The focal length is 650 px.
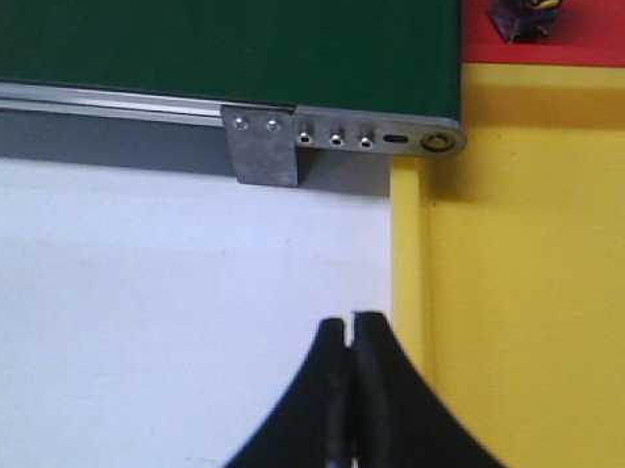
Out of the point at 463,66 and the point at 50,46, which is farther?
the point at 463,66

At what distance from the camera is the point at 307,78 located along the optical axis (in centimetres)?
30.0

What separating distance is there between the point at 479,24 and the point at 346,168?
137mm

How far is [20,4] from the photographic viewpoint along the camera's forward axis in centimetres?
32.0

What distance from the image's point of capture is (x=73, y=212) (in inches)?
13.88

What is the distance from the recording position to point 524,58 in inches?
13.94

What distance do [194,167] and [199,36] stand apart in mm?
79

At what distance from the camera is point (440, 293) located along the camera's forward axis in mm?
327

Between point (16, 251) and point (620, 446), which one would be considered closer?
point (620, 446)

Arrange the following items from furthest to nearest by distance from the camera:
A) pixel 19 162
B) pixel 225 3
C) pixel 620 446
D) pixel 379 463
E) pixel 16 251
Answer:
pixel 19 162
pixel 16 251
pixel 225 3
pixel 620 446
pixel 379 463

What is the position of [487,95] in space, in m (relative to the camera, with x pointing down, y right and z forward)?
(-0.077, 0.097, 0.352)

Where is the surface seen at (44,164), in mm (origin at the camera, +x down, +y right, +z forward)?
(-38, -147, 365)

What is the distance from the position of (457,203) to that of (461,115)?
6.7cm

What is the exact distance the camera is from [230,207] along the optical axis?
35.2 cm

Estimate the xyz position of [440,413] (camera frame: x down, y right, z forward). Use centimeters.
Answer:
(2.2, 1.6, 8.2)

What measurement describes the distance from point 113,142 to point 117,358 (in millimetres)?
123

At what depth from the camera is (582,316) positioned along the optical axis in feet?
1.05

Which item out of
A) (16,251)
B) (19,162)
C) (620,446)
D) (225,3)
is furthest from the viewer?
(19,162)

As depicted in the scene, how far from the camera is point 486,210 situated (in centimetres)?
34.5

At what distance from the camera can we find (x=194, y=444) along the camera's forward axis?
303 mm

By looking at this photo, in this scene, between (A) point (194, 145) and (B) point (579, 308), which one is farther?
(A) point (194, 145)

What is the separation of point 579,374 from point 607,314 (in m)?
0.03

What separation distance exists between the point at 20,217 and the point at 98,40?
106mm
